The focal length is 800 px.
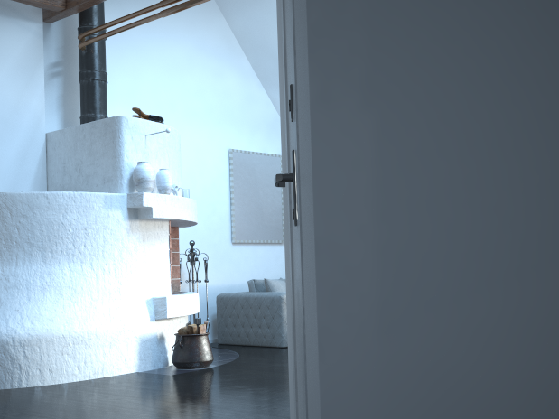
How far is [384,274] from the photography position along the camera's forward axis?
4.81 ft

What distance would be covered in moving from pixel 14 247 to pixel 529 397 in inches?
240

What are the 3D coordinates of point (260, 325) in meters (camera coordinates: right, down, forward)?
(-0.21, 1.31, 8.99)

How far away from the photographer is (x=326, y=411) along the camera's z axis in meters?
1.55

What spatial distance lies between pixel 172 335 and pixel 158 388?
1.62 m

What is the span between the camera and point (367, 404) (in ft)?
4.86

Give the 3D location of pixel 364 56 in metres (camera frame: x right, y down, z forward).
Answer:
(0.16, -0.29, 1.51)

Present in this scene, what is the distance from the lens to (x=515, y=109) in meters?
1.30

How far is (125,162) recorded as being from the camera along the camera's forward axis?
7290mm

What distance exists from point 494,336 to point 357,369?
296 mm

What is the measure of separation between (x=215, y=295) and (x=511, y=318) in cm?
866

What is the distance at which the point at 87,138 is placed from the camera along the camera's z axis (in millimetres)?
7604

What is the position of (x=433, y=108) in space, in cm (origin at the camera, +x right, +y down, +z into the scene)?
(27, -18, 141)

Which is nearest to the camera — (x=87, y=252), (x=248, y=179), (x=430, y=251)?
(x=430, y=251)

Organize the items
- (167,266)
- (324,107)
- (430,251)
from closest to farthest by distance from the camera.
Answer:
(430,251) < (324,107) < (167,266)

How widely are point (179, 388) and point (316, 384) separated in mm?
4468

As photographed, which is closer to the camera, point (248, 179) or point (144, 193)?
point (144, 193)

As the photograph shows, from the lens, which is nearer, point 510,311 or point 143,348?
point 510,311

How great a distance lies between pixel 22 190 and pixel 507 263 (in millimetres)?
7135

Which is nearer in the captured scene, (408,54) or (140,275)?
(408,54)

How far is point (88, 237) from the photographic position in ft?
22.9

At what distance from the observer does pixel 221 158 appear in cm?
1009

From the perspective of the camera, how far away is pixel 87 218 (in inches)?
274
